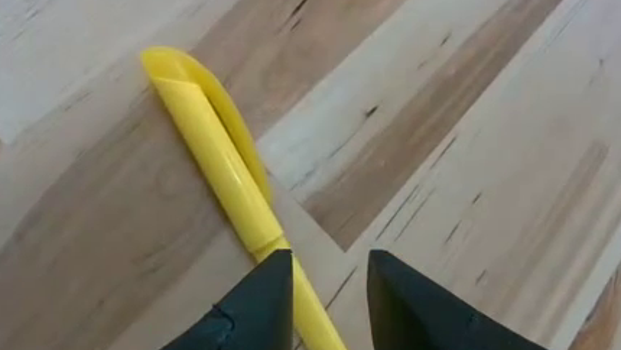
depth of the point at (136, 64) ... 13.2 cm.
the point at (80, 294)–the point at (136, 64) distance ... 6.4 cm.
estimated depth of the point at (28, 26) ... 12.3 cm.
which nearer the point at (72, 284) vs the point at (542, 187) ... The point at (72, 284).
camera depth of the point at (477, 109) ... 17.4 cm.
